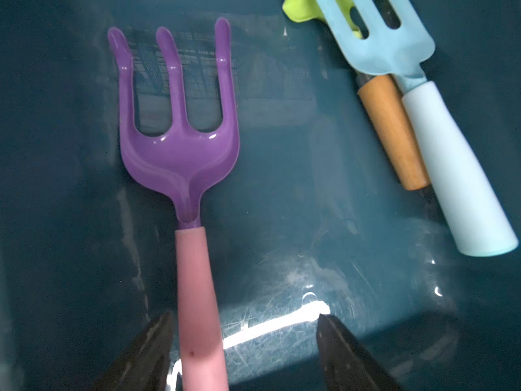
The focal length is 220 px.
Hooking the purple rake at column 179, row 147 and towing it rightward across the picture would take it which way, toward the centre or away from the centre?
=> Toward the centre.
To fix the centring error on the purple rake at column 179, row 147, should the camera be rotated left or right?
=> Left.
